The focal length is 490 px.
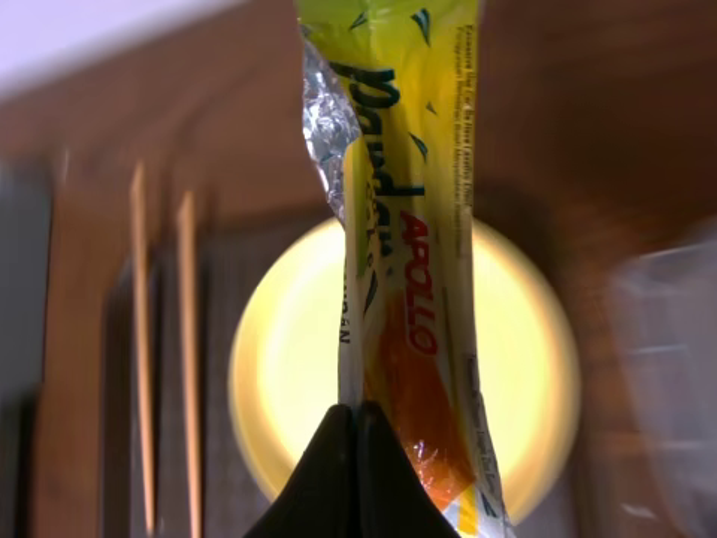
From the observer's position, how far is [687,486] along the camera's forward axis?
0.231m

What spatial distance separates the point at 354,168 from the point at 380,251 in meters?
0.018

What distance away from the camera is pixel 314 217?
12.27 inches

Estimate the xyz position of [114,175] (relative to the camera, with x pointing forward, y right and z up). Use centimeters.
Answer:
(37.2, -19.0, 7.3)

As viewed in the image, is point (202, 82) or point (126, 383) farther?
point (202, 82)

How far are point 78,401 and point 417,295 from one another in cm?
34.0

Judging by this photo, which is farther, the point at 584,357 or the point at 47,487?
the point at 47,487

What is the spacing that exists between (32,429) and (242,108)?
28.7 cm

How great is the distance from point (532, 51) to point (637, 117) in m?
0.071

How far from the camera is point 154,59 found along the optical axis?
37.7cm

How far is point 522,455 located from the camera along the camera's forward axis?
248mm

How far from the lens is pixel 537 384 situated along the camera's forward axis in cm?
24.7

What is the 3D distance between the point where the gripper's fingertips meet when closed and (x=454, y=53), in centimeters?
8.7

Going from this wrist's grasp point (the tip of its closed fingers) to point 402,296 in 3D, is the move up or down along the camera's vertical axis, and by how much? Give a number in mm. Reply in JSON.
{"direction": "up", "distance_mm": 29}

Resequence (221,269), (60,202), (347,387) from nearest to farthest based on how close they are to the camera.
1. (347,387)
2. (221,269)
3. (60,202)

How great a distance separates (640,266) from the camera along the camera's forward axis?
249mm

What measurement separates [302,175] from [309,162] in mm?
10

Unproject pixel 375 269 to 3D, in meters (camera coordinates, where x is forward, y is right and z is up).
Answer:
(0.101, 0.003, 0.000)

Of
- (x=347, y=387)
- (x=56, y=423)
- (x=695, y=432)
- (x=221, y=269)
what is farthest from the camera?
(x=56, y=423)

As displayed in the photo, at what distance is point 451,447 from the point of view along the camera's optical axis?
4.13 inches

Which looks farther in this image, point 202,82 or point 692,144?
point 202,82

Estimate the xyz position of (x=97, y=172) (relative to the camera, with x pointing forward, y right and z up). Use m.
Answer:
(0.378, -0.207, 0.076)

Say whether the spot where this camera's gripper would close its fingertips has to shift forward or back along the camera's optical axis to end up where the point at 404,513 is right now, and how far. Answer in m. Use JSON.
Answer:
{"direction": "back", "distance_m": 0.033}

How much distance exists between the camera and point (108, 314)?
34.8 cm

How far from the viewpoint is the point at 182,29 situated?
37.2cm

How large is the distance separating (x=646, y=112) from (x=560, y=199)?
64 mm

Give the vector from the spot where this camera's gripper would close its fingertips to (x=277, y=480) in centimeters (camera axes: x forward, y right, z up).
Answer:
(18.1, -4.4, -8.6)
